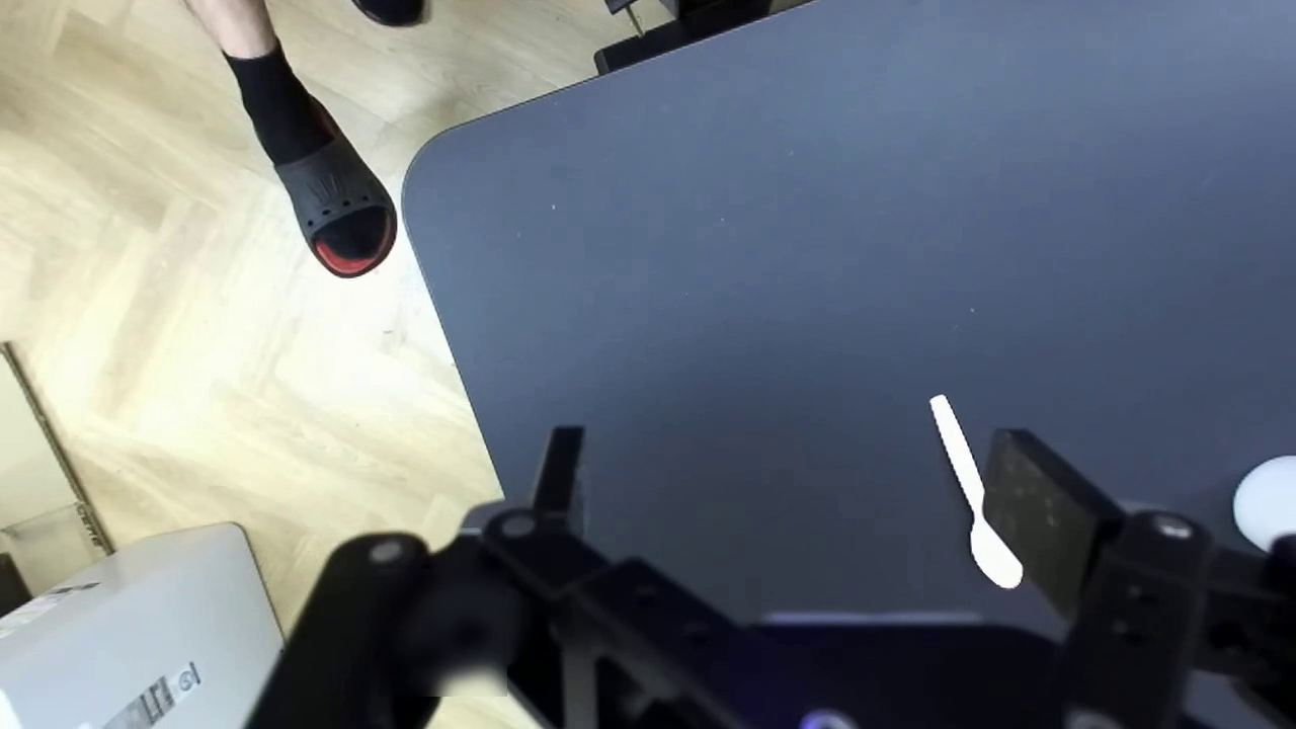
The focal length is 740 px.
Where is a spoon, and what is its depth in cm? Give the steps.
Location: (968, 476)
Edge pixels: (931, 412), (1009, 589)
Size in the image = sqrt((1009 - 931)**2 + (589 - 412)**2) = 193 px
Real size ~ 14.5 cm
Depth = focal length * real size / size in the image = 740 * 14.5 / 193 = 55.6 cm
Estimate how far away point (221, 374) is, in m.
1.36
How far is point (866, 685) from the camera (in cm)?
8.3
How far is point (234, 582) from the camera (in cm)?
135.7
